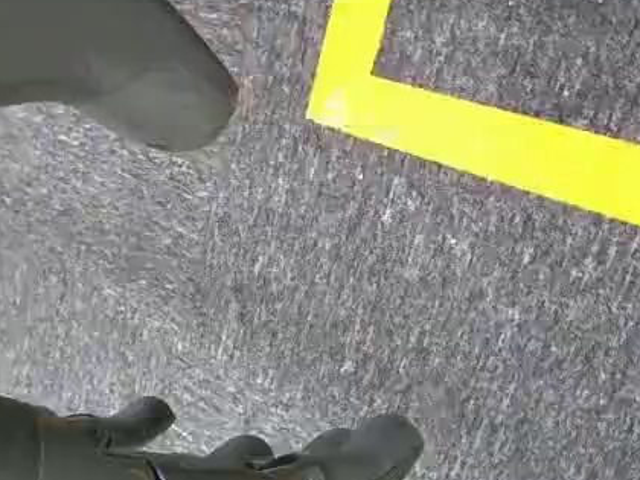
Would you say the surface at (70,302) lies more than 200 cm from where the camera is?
nope
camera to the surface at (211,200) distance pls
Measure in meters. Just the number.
0.785
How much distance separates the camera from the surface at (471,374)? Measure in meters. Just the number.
0.657
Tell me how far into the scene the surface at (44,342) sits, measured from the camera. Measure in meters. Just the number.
0.975
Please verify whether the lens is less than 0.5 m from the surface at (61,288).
nope
